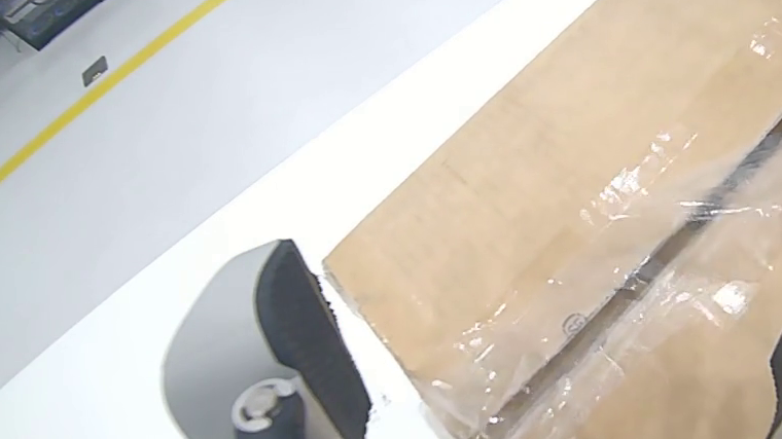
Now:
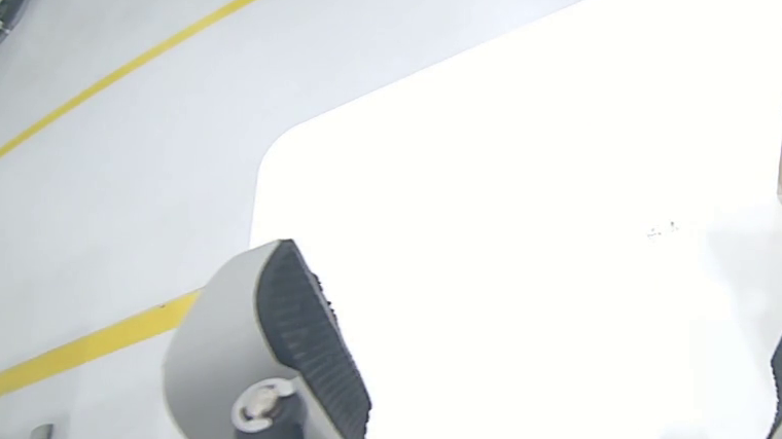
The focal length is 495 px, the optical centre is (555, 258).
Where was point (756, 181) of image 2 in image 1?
hidden
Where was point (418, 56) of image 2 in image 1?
[183, 210]
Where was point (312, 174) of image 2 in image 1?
out of view
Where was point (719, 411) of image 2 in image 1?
out of view
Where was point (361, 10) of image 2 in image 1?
[109, 177]
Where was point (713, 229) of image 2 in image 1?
hidden
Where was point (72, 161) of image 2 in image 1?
out of view
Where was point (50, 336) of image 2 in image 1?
out of view
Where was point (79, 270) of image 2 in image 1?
out of view
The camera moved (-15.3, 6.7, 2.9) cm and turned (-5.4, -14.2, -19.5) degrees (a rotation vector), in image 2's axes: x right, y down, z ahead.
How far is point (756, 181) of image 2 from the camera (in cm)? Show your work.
Match in image 1: hidden, so can't triangulate
Depth by eye ≈ 36.4 cm
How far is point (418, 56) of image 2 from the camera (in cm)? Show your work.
Match in image 1: (183, 210)
Lens distortion: too large to triangulate
Depth by eye ≈ 150.7 cm
